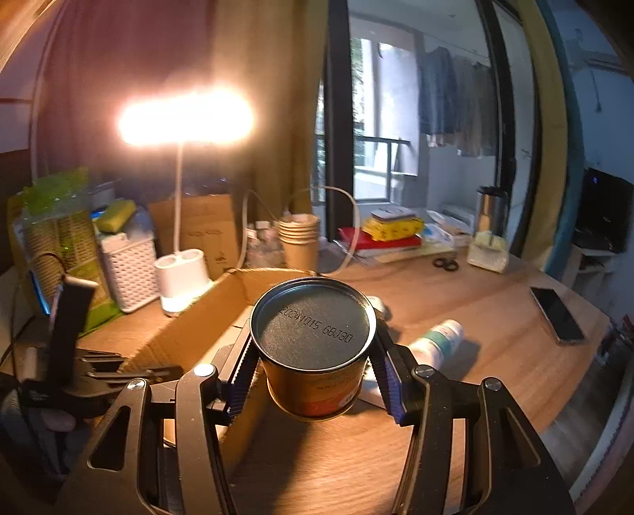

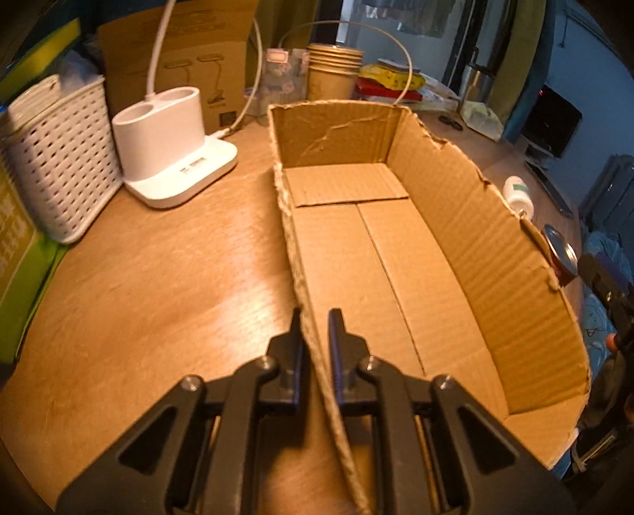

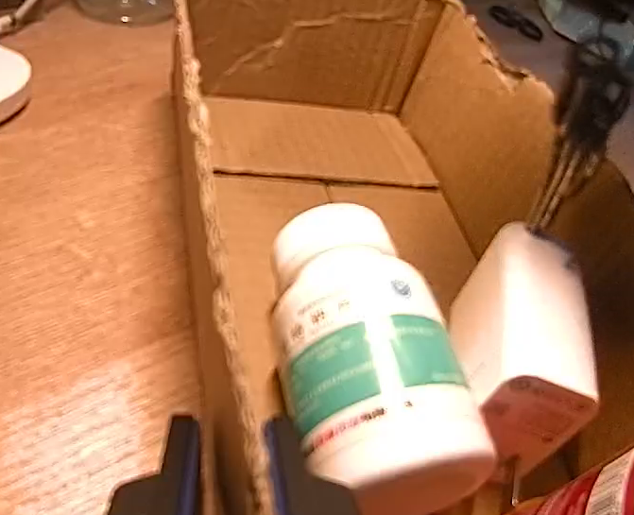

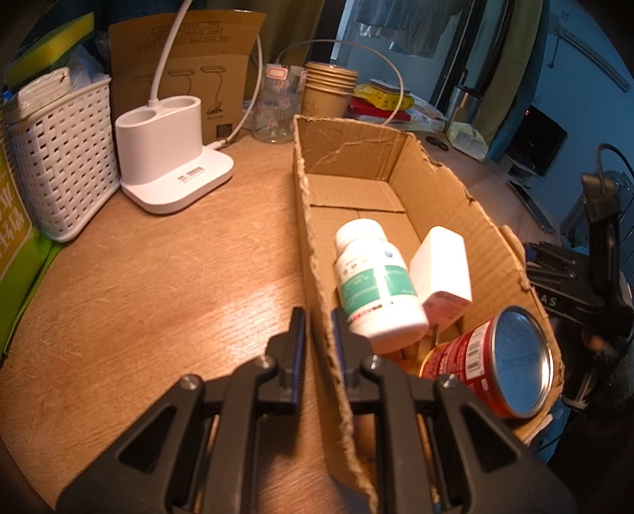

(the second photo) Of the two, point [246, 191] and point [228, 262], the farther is point [246, 191].
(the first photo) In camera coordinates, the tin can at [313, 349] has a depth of 3.7 inches.
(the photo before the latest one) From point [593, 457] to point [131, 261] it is 6.2 inches.
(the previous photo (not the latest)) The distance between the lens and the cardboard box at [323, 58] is 9.8 inches.
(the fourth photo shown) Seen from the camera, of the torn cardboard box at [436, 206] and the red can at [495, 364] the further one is the torn cardboard box.
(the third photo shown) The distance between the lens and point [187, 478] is 3.7 inches.
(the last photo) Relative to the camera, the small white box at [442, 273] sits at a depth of 4.8 inches.
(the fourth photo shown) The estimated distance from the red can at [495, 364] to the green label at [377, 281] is 2.7 inches.
